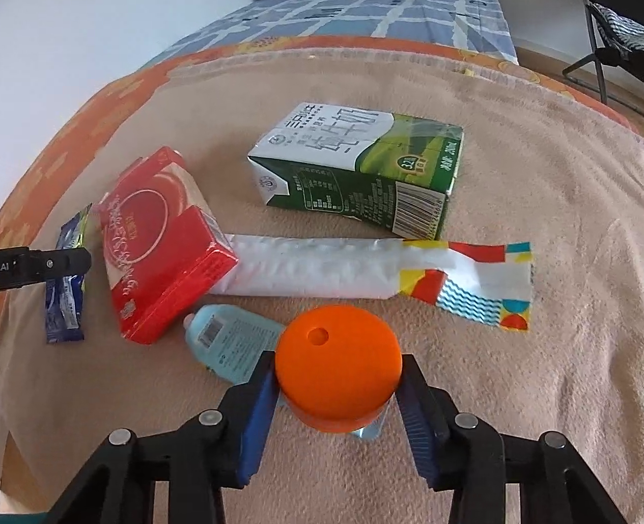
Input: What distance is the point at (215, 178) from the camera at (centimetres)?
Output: 22.6 cm
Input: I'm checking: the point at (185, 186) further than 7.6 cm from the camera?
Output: Yes
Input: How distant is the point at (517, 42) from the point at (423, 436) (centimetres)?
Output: 176.6 cm
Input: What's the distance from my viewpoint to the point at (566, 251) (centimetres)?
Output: 15.1 cm
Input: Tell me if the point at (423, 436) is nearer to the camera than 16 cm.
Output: Yes
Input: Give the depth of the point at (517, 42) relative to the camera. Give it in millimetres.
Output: 1043 mm
